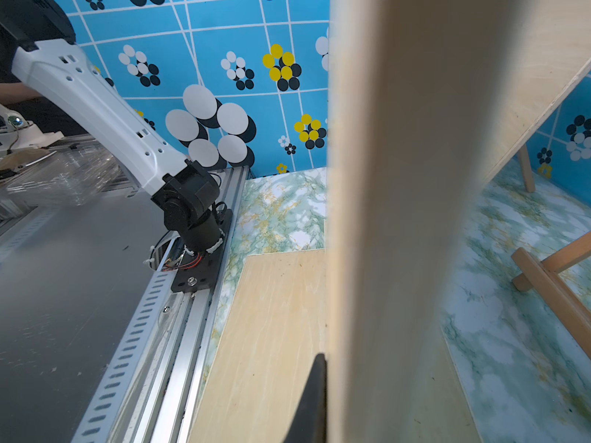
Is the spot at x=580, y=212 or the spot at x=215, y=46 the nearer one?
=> the spot at x=580, y=212
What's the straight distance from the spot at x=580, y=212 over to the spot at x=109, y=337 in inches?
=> 31.3 inches
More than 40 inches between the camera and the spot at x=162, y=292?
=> no
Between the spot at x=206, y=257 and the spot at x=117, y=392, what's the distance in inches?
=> 7.5 inches
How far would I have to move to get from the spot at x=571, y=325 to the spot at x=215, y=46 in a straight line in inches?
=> 29.1 inches
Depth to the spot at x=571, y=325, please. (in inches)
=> 9.2 inches
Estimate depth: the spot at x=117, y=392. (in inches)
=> 13.0 inches
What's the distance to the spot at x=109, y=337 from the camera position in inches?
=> 15.3 inches
